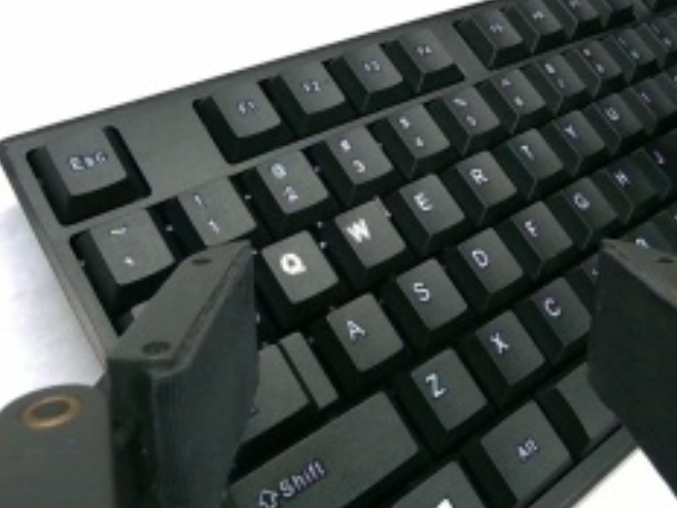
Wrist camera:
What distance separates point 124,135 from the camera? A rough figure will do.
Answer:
144 mm
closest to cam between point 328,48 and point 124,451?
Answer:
Point 124,451
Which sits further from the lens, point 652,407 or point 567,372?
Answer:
Point 567,372
